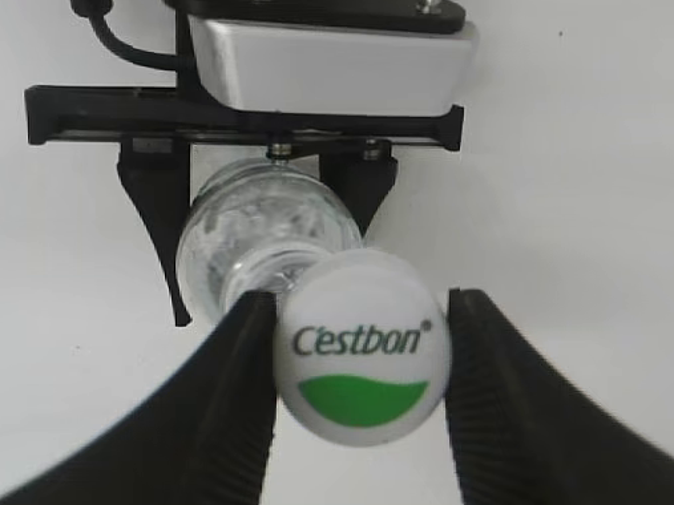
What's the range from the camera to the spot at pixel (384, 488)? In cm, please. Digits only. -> 31.2
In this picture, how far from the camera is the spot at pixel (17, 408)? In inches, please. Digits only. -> 11.6
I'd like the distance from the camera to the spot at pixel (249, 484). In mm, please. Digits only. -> 101
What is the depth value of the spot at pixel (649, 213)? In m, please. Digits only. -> 0.305
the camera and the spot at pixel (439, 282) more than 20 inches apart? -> no
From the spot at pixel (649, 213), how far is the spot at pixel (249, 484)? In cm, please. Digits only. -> 26.5
